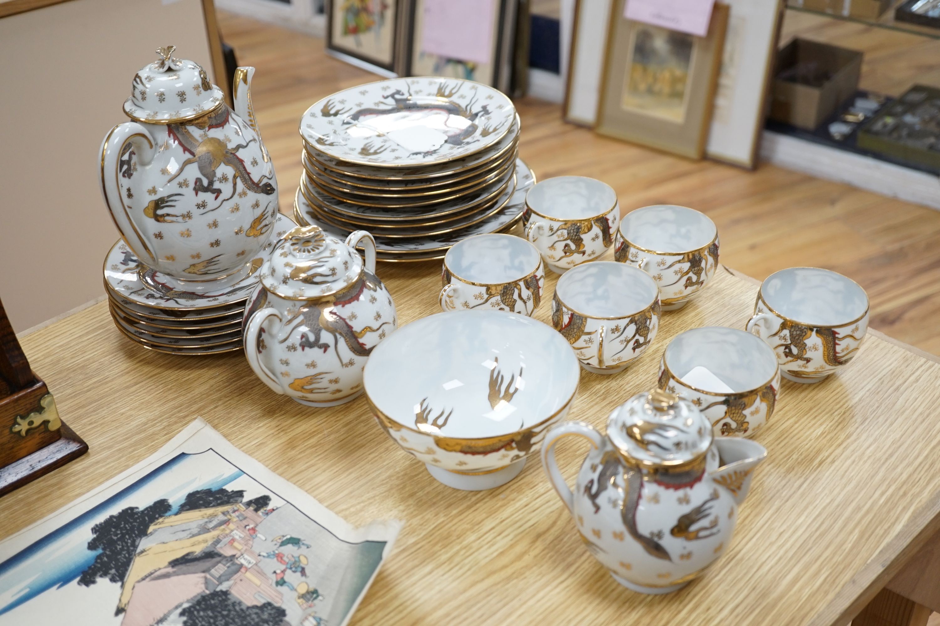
Could you check which is nearer to the camera, the dinner plate near <433, 241> or the teapot near <189, 176>? Answer: teapot
Grasp planning: width of the white teacup near <810, 321> (meters)? Leave out the unit. Answer: 0.090
How wide is the teapot near <189, 176>, so I know how far to open the claw (meters)? Leave out the unit. Answer: 0.133
